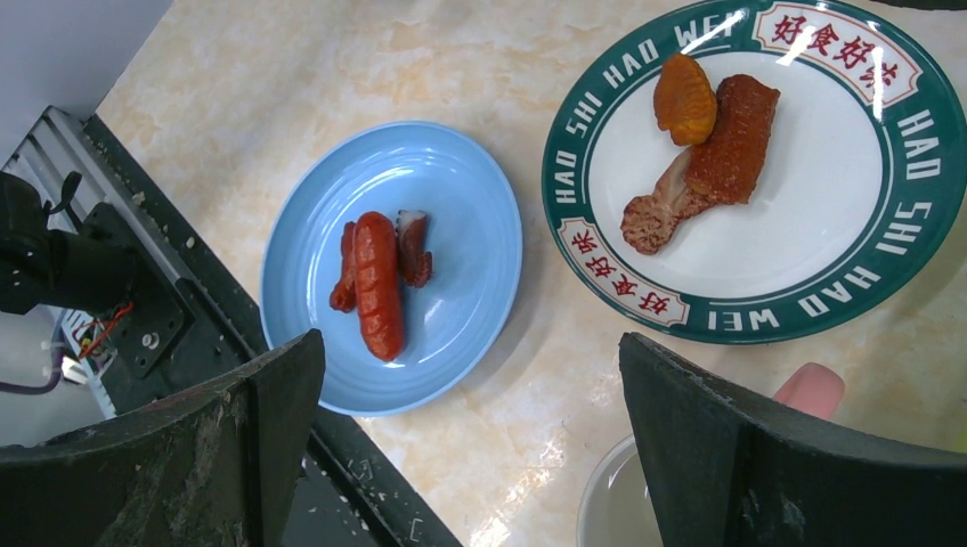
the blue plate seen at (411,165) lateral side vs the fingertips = left
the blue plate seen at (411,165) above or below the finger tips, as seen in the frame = above
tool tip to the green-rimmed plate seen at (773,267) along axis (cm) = 9
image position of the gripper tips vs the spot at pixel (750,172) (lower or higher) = lower
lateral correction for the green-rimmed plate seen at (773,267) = right
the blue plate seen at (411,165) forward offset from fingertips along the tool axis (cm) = 21
